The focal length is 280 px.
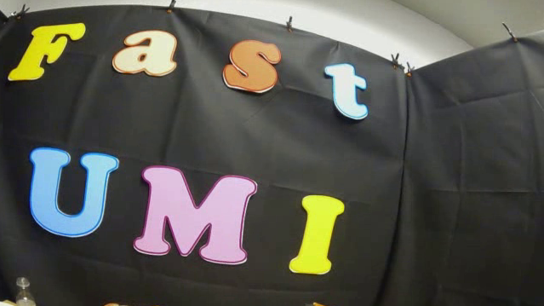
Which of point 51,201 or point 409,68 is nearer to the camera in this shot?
point 51,201

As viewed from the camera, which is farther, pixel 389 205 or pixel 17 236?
pixel 389 205

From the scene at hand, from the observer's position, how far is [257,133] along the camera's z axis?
35.98 inches

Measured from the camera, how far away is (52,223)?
24.82 inches

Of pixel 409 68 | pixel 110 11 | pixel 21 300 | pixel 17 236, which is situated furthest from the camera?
pixel 409 68

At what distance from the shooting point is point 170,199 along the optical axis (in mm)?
774

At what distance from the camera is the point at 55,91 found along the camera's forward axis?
70.3 cm

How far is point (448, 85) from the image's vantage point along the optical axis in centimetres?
102.7

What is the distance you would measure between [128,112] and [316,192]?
2.303 feet

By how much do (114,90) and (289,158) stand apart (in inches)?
25.81

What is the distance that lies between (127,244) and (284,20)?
4.114ft

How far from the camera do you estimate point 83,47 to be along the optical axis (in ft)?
2.51

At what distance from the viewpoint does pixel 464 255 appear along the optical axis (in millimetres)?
729

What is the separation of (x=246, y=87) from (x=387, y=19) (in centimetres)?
125.5

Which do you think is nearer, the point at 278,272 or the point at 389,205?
the point at 278,272

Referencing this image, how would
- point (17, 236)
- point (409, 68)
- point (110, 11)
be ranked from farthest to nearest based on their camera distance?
1. point (409, 68)
2. point (110, 11)
3. point (17, 236)

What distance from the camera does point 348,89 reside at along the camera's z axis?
3.547 feet

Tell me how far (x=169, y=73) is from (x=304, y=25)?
718 mm

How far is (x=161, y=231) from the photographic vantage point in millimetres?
743

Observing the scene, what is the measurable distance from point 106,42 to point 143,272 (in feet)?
3.09

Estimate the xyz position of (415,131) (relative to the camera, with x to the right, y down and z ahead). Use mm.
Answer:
(649, -126, 1107)

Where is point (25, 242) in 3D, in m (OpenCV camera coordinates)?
(-0.801, 0.305, 0.571)

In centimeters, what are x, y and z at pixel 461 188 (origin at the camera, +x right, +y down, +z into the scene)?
(73.0, 12.1, 84.6)
